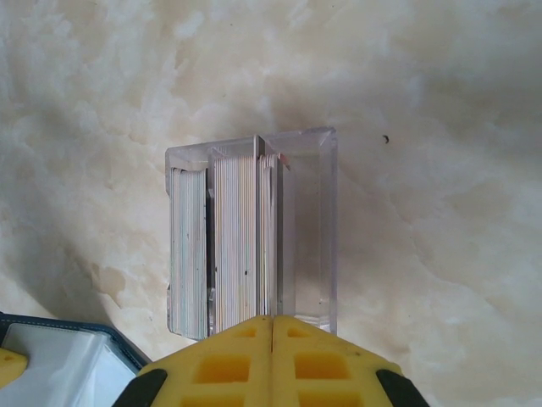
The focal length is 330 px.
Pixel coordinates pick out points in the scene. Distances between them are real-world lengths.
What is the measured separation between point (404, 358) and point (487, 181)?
0.10 metres

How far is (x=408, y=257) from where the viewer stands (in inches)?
7.05

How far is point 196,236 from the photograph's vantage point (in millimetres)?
157

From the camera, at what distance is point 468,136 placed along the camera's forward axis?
16.7cm

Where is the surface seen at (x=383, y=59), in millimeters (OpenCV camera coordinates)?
(62, -81, 182)

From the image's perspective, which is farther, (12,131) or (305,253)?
(12,131)

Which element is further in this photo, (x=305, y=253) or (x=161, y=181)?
(x=161, y=181)

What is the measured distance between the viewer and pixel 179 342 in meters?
0.24

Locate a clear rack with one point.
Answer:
[309, 230]

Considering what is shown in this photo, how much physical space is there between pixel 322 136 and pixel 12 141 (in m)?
0.30

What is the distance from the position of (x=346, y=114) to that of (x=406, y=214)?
0.213ft

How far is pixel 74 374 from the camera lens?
0.857ft

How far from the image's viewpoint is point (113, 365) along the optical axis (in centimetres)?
25.6

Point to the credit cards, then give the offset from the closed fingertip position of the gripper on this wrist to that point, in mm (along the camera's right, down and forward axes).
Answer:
(234,247), offset (-17, -18, 53)

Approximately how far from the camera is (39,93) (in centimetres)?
29.8

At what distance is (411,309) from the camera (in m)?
0.18

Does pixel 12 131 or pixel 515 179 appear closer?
pixel 515 179

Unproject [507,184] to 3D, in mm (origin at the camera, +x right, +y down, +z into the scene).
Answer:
(115, -11, 161)

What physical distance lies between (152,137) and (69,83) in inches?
4.19
